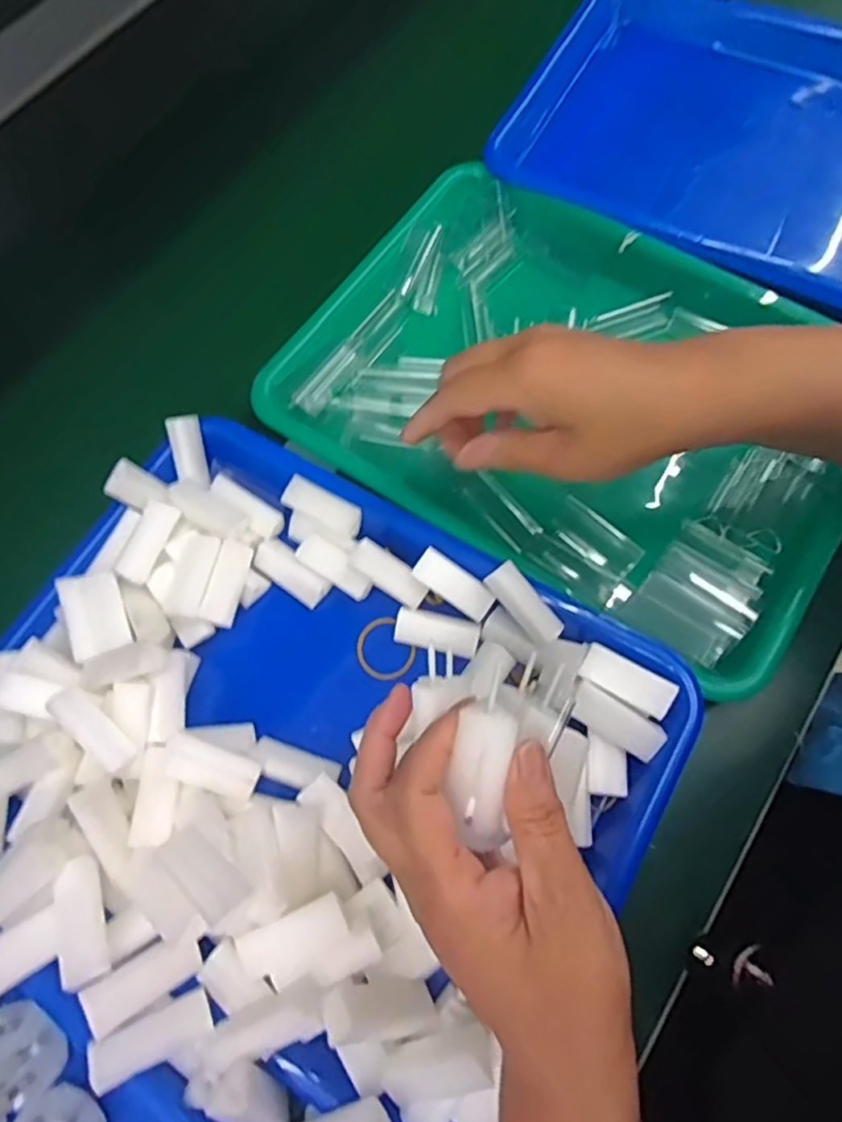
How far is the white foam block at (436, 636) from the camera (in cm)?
34.4
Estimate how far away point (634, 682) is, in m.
0.308
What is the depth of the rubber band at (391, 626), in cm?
34.9
